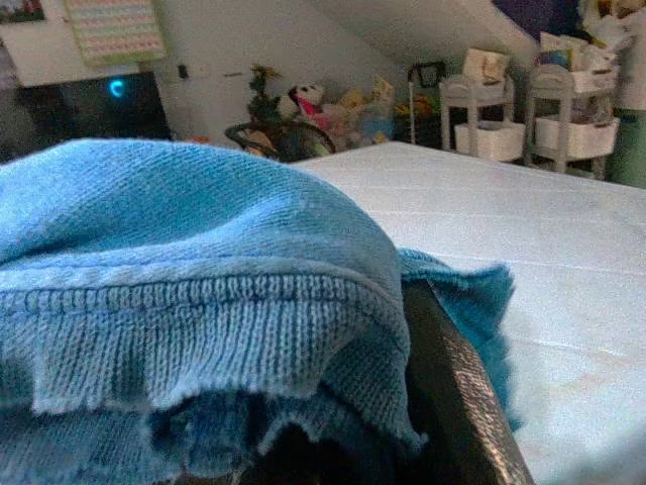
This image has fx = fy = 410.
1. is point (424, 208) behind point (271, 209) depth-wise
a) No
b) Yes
b
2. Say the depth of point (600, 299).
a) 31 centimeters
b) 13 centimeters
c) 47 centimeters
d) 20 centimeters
a
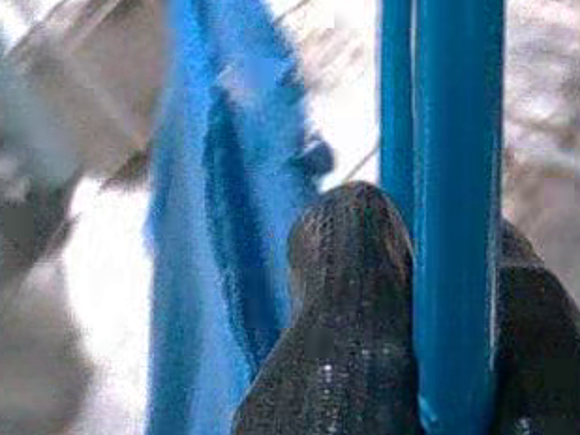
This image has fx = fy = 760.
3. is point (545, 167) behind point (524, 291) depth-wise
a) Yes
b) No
a
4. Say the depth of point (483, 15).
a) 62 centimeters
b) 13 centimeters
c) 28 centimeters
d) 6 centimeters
d
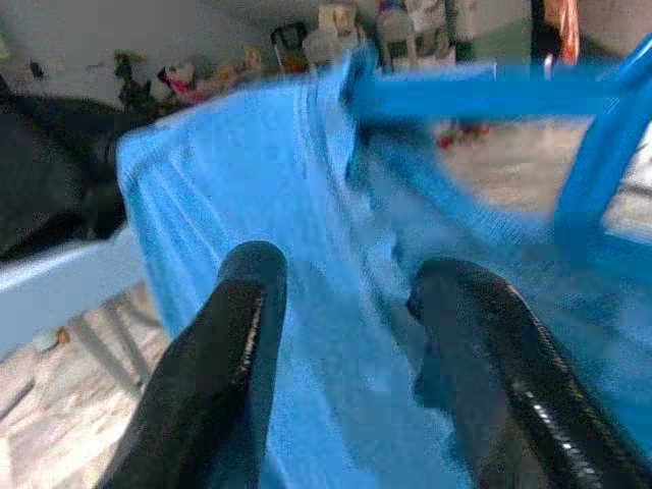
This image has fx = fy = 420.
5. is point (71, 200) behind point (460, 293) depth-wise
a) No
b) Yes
b
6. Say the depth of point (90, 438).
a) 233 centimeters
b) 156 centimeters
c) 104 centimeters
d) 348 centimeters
c
